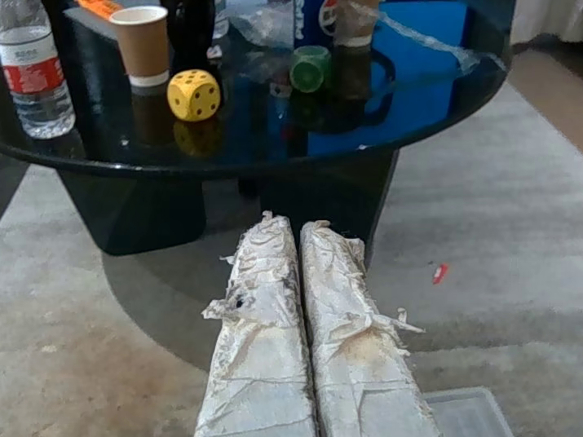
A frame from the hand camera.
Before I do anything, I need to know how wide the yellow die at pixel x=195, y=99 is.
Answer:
6.6 cm
